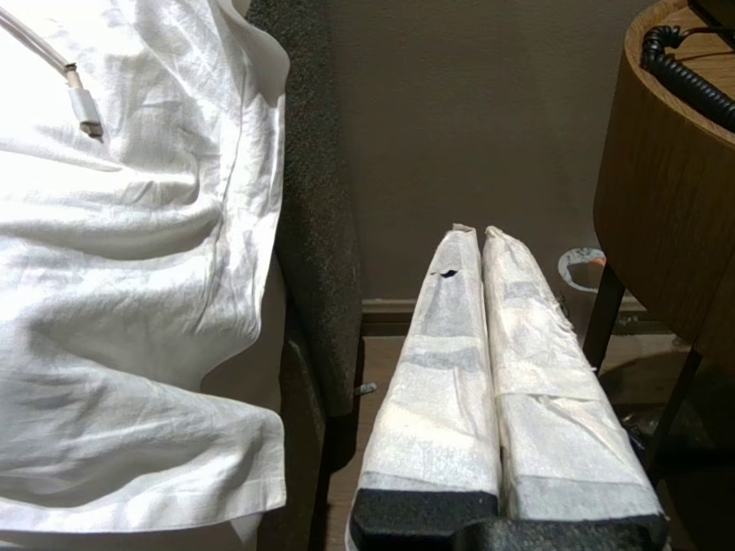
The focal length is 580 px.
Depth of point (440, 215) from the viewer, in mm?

Approx. 857 mm.

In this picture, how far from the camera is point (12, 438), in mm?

Approx. 230 mm.

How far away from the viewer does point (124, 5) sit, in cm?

Approx. 35.4 cm.

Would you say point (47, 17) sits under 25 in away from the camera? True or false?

True.

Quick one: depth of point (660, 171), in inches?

Approx. 14.5 in.

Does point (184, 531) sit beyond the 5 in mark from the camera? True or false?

True.

